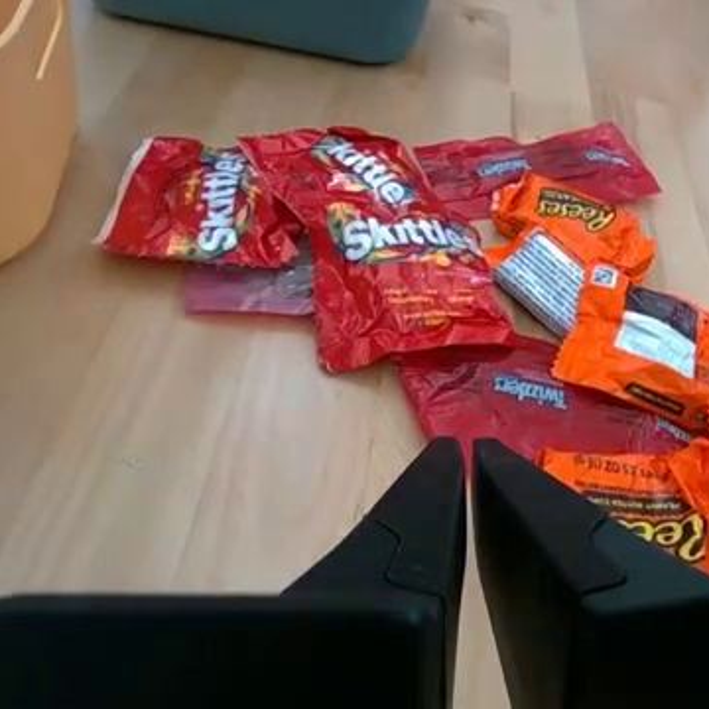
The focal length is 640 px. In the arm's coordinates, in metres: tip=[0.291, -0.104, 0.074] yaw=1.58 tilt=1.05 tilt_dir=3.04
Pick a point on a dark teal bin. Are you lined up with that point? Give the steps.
Dark teal bin: at (320, 30)
Spot straight below the gripper: (391, 624)
Offset right in the image ≈ -0.047 m
Offset up in the image ≈ 0.286 m
Image right, in the arm's axes = (cos(yaw), sin(yaw)) = (cos(1.58), sin(1.58)) = (-0.009, 1.000)
Image up, in the arm's axes = (-sin(yaw), cos(yaw)) = (-1.000, -0.009)
Move = offset right * image right + offset up * image up = -0.047 * (-0.009, 1.000) + 0.286 * (-1.000, -0.009) = (-0.286, -0.050) m
New position = tip + move = (0.291, -0.104) + (-0.286, -0.050) = (0.005, -0.154) m
Distance to move = sqrt((-0.286)^2 + (-0.050)^2) = 0.290 m
Lined up (within 0.02 m)? 0.290 >= 0.02, so no
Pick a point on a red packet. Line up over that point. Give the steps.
Red packet: at (587, 158)
Spot straight below the gripper: (391, 624)
Offset right in the image ≈ 0.092 m
Offset up in the image ≈ 0.225 m
Image right, in the arm's axes = (cos(yaw), sin(yaw)) = (cos(1.58), sin(1.58)) = (-0.009, 1.000)
Image up, in the arm's axes = (-sin(yaw), cos(yaw)) = (-1.000, -0.009)
Move = offset right * image right + offset up * image up = 0.092 * (-0.009, 1.000) + 0.225 * (-1.000, -0.009) = (-0.226, 0.090) m
New position = tip + move = (0.291, -0.104) + (-0.226, 0.090) = (0.065, -0.014) m
Distance to move = sqrt((-0.226)^2 + 0.090^2) = 0.243 m
Lined up before the move (within 0.02 m)? 0.243 >= 0.02, so no
